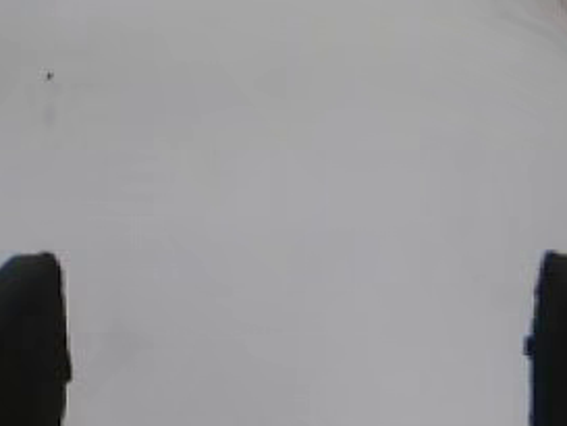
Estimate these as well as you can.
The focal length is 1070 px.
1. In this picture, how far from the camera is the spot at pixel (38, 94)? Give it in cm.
That's 42.8 cm.
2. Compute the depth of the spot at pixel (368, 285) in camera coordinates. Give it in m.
Somewhere near 0.400 m.
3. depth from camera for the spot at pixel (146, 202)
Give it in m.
Roughly 0.412 m from the viewpoint.
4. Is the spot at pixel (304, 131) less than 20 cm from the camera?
no
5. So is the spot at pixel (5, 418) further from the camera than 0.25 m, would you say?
no
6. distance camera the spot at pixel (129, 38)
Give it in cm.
Approximately 43.5 cm.
